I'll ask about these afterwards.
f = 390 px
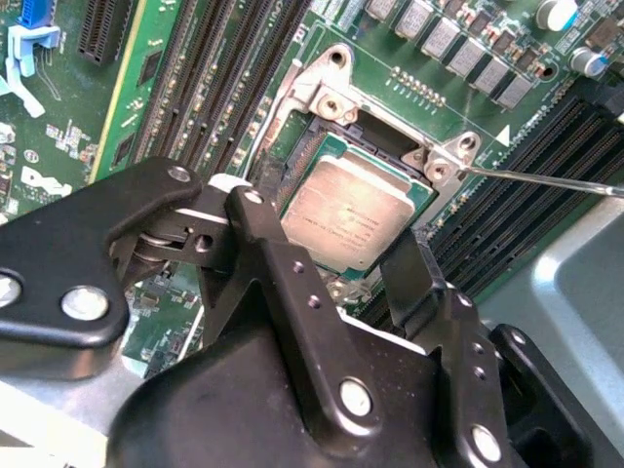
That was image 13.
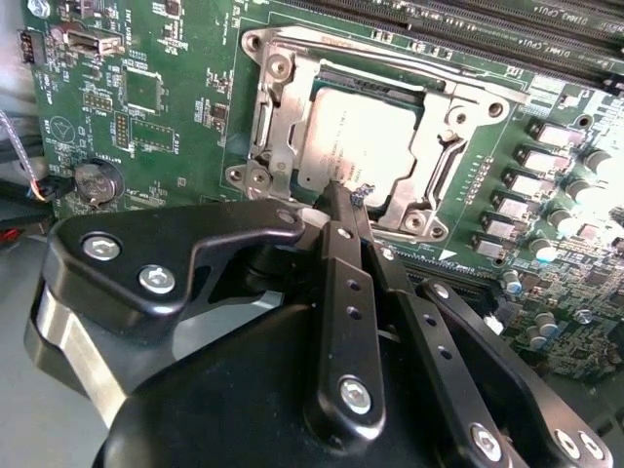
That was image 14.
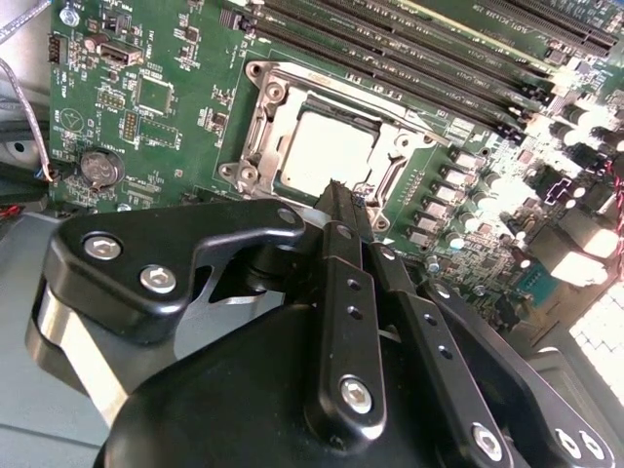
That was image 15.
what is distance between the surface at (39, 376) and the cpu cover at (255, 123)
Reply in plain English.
Straight-line distance, the surface at (39, 376) to the cpu cover at (255, 123): 146 millimetres.
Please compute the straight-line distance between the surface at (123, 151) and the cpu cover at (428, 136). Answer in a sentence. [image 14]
The cpu cover at (428, 136) lies at a distance from the surface at (123, 151) of about 136 millimetres.
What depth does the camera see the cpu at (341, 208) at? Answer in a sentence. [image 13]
The picture puts the cpu at (341, 208) at a depth of 146 millimetres.
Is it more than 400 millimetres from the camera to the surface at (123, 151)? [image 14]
No.
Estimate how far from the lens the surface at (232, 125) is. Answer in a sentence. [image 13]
The surface at (232, 125) has a depth from the camera of 136 millimetres.
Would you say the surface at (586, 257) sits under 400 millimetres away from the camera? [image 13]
Yes.
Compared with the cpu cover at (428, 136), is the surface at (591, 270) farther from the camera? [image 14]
Yes.
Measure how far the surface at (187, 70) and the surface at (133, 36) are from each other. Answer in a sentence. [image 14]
In the real scene, the surface at (187, 70) and the surface at (133, 36) are separated by 24 millimetres, point to point.
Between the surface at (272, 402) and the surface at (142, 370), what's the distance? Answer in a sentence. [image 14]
distance from the surface at (272, 402) to the surface at (142, 370) is roughly 23 millimetres
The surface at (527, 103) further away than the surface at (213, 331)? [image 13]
Yes.
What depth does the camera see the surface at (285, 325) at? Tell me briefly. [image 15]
The surface at (285, 325) is at a depth of 81 millimetres.
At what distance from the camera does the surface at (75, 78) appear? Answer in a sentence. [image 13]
Relative to the camera, the surface at (75, 78) sits at a depth of 129 millimetres.
